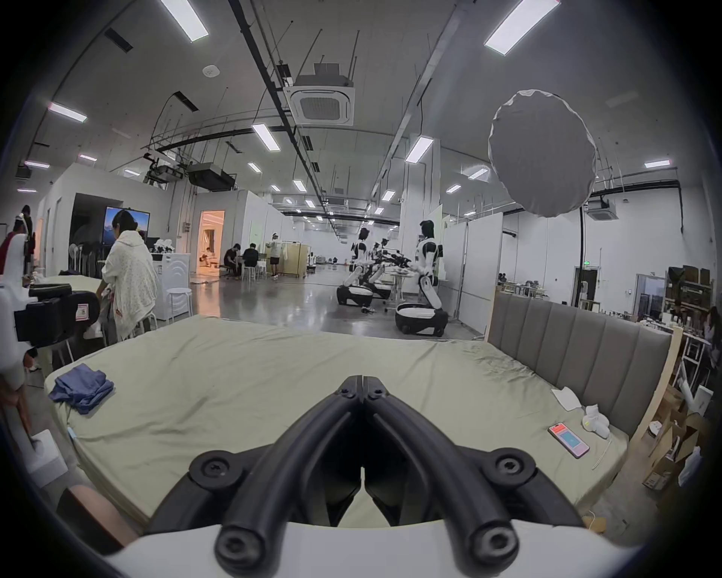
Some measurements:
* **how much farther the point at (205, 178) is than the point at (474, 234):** 6.5 ft
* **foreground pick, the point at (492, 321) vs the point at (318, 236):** the point at (492, 321)
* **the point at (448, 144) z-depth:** 18.9 ft
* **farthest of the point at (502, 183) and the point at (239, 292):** the point at (239, 292)
